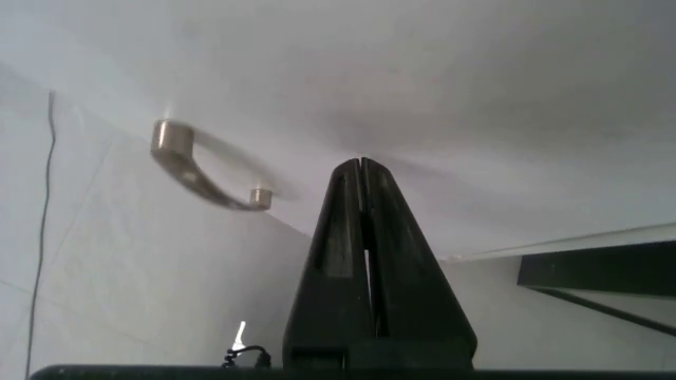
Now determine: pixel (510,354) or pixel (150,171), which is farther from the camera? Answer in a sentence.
Of pixel (510,354) and pixel (150,171), the more remote from the camera is pixel (150,171).
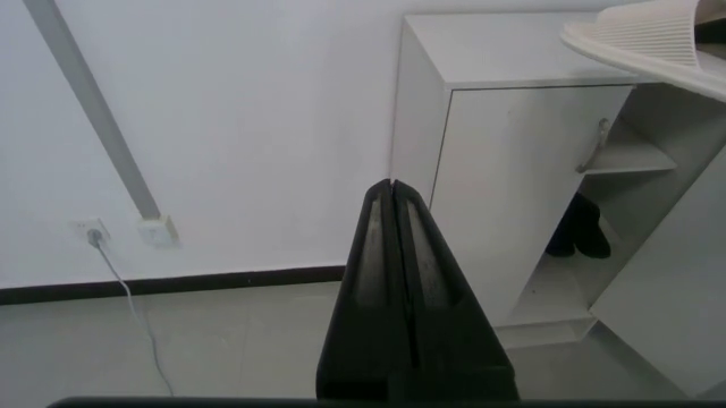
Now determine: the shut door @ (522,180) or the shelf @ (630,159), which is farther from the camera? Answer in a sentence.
Of the shut door @ (522,180) and the shelf @ (630,159), the more remote from the camera is the shelf.
